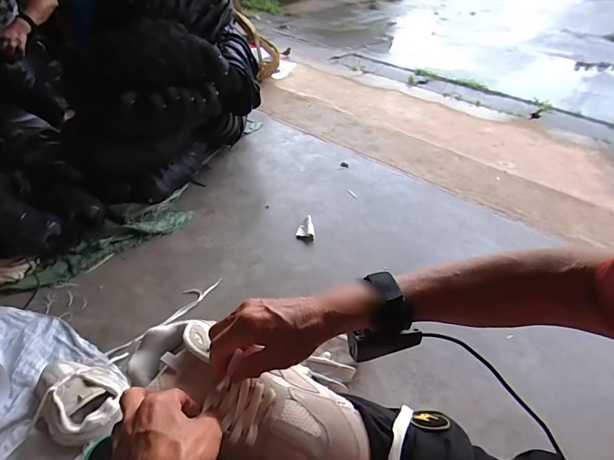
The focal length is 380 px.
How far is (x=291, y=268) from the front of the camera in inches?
54.70

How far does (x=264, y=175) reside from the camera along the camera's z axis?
1.902 meters

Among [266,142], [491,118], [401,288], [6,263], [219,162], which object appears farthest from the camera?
[491,118]

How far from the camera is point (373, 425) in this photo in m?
0.403

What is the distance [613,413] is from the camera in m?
0.949

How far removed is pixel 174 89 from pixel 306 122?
111.3 centimetres

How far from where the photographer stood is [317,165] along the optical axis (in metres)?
1.976

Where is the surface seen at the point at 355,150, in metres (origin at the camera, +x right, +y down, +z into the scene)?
(0.271, -0.445, 2.149)

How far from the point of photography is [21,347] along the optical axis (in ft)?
3.451

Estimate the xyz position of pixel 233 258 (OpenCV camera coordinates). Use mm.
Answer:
(-271, 103, 1412)

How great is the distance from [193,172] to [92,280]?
2.123 feet

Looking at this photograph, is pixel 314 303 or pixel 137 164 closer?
pixel 314 303

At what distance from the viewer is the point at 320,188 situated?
180.0 cm

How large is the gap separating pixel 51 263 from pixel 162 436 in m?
1.302

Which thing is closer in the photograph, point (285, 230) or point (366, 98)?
point (285, 230)

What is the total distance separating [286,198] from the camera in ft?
5.755

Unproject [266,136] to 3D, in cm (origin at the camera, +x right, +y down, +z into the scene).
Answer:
(-23.0, -52.6, 215.8)

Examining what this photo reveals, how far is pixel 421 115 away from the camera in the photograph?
261.7 centimetres

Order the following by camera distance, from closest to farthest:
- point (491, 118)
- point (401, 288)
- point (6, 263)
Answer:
point (401, 288) < point (6, 263) < point (491, 118)

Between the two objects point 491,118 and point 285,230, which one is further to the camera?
point 491,118

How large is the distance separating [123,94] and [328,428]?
1.298 meters

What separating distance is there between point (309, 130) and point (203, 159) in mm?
748

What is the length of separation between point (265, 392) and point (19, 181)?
147.6cm
